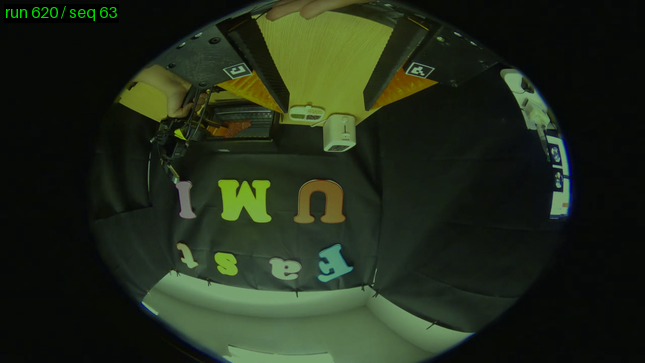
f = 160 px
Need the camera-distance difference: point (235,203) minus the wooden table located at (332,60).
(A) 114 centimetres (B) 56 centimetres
(B)
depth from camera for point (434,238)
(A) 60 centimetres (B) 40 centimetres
(A)
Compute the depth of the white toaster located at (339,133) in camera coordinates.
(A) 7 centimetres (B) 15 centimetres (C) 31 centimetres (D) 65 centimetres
(D)
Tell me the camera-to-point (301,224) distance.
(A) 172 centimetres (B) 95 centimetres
(B)
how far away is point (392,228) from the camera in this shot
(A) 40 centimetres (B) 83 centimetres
(B)
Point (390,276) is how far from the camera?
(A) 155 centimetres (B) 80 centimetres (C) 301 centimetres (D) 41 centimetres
(B)
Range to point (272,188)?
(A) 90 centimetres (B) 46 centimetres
(A)
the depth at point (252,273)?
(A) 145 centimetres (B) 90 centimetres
(B)
